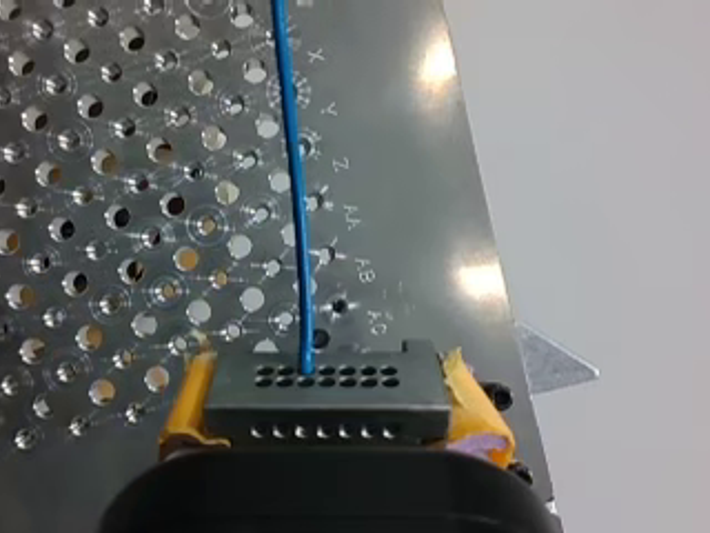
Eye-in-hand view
Q1. Less than 40 cm from the camera: is that where point [36, 411] is? Answer yes or no.
A1. yes

Q2. Less than 14 cm from the camera: is that where the silver table seen at [7, 223] is? Answer yes or no.
A2. no

Q3. Less than 11 cm from the camera: is that where point [129, 451] is? Answer yes or no.
A3. no

Q4. Less than 11 cm from the camera: is that where point [331, 69] is? Answer yes or no.
A4. no

Q5. Less than 30 cm from the camera: is that where point [76, 449] is? Answer yes or no.
A5. yes

Q6. Less than 70 cm from the camera: is that where point [533, 338] is? Answer yes or no.
A6. yes

